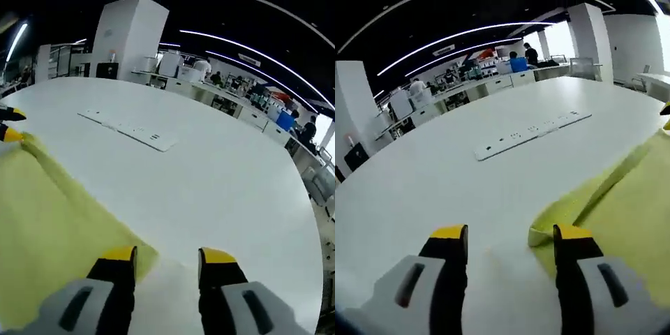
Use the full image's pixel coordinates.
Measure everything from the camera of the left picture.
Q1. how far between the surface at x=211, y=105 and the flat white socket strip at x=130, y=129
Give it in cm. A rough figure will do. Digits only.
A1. 448

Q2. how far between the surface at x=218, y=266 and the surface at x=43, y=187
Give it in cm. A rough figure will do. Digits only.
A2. 21

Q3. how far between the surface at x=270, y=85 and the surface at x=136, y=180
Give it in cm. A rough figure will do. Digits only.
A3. 654

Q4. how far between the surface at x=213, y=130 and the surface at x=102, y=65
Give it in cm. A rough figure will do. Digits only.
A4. 259

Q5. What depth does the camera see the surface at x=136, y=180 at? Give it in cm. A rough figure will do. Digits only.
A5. 21

